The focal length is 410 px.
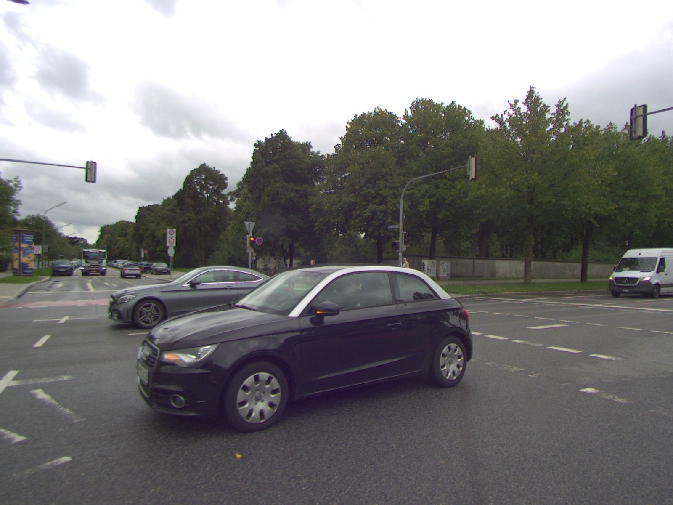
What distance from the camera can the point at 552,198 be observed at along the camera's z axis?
27.7 meters

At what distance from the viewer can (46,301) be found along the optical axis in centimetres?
1512

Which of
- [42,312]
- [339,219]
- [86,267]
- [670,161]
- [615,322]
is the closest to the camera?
[615,322]

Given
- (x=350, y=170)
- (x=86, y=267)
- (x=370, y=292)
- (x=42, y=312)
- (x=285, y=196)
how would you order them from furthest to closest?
(x=86, y=267), (x=285, y=196), (x=350, y=170), (x=42, y=312), (x=370, y=292)

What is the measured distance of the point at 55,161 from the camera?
18.5 metres

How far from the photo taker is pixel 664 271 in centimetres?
2265

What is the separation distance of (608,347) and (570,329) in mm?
2274

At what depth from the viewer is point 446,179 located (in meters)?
30.9

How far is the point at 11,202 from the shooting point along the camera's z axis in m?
44.6

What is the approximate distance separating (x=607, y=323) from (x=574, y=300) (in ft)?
25.7

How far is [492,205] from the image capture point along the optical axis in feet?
89.2

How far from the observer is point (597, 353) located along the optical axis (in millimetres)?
6753

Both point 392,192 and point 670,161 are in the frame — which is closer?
point 392,192

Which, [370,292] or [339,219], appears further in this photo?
[339,219]

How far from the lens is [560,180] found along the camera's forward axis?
86.9 ft

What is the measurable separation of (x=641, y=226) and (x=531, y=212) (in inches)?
588

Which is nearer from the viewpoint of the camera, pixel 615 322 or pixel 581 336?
pixel 581 336

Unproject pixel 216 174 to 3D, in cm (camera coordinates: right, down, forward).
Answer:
(-2009, -1263, 6861)

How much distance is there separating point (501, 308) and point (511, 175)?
18.3m

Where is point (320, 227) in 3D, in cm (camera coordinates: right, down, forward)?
(-141, -212, 3593)

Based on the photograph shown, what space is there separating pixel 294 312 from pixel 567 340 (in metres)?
6.36

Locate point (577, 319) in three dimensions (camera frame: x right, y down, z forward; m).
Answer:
(6.40, 1.71, 11.24)

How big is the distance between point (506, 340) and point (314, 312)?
17.1 ft
